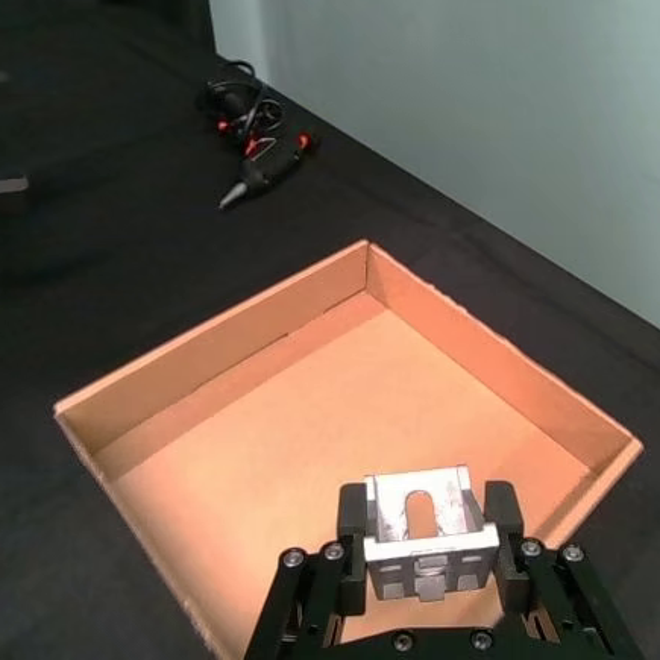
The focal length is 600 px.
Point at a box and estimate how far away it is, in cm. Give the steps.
Pixel: (223, 440)
Opposite edges: (151, 554), (525, 357)
Apparent size = √((525 - 151)² + (554 - 357)²) = 423 px
Physical size ≈ 21.1 cm
Depth = focal length · physical size / apparent size = 600 · 21.1 / 423 = 29.9 cm
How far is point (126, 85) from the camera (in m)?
0.591
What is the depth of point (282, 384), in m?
0.346
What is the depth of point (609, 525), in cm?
30.3
